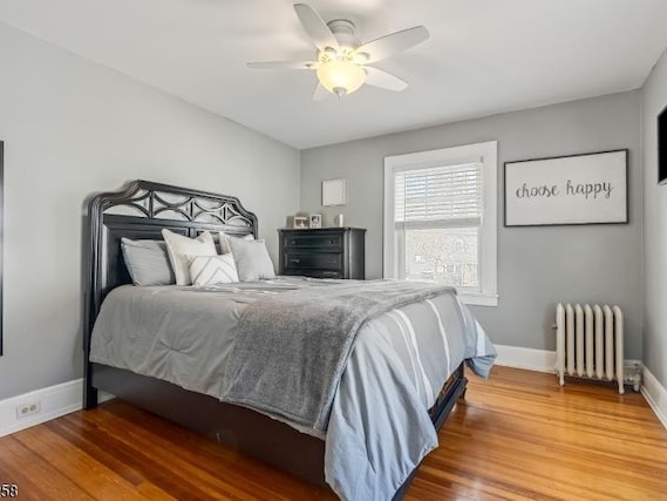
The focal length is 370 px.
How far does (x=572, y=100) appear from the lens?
3300 mm

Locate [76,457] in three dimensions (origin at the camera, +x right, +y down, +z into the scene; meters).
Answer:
(-1.35, 1.09, 1.91)

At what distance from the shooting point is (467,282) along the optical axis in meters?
3.82

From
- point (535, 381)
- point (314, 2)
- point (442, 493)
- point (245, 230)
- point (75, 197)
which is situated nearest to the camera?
point (442, 493)

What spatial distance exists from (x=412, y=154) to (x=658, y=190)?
2.15 meters

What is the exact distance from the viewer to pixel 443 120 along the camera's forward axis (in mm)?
3810

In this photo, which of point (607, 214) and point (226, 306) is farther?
point (607, 214)

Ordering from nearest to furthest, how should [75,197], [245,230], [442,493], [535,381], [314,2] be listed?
[442,493]
[314,2]
[75,197]
[535,381]
[245,230]

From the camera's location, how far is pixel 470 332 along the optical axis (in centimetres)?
264

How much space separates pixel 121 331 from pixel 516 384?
9.98 feet

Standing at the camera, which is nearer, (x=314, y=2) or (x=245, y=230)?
(x=314, y=2)

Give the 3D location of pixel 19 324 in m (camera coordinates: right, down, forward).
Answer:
(-1.97, 0.46, 2.27)

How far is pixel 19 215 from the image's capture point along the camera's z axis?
2.25 meters

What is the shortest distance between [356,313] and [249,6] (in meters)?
1.81

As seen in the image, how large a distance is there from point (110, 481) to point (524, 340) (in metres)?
3.39

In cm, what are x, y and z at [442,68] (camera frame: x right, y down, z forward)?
(82, -136, 275)

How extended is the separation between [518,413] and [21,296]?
3.33 m

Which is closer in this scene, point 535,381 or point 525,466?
point 525,466

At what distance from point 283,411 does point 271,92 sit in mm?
2638

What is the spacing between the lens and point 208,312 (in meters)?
1.92

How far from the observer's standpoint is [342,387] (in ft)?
4.53

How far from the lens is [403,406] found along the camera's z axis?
1.46 m

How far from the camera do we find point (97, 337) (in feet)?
8.08
